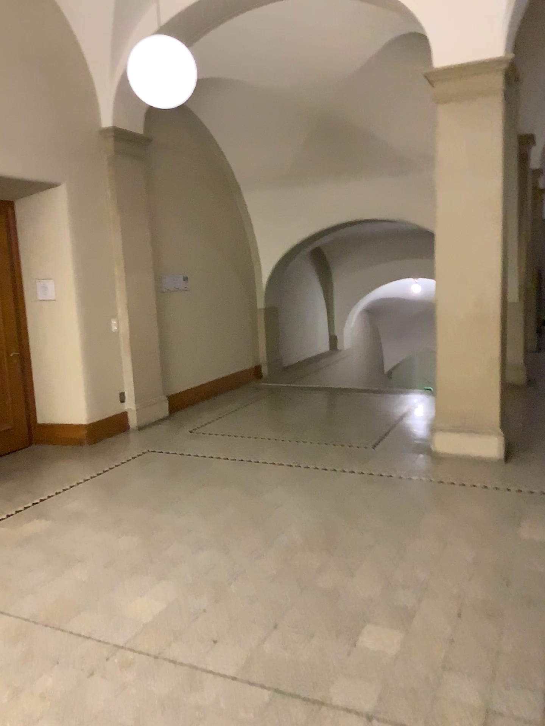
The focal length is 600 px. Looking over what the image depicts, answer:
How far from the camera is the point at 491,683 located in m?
2.44

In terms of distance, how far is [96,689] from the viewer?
2510mm

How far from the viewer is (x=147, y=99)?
436 centimetres

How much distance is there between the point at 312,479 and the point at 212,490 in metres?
0.81

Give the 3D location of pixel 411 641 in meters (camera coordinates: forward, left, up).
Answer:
(2.73, -0.64, -1.30)

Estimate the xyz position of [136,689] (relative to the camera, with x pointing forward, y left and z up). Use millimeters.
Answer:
(2500, 561, -1390)

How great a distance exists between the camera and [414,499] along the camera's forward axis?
435 centimetres

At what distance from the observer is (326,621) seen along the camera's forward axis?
9.58 ft

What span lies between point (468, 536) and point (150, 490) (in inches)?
94.9

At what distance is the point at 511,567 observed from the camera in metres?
3.33

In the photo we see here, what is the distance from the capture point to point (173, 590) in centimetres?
327

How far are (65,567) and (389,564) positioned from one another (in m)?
1.90

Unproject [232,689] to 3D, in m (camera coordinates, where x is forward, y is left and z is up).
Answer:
(2.47, 0.16, -1.38)

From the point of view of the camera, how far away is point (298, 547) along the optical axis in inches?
146

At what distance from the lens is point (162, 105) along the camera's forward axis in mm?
4402

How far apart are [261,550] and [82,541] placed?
1.18 metres
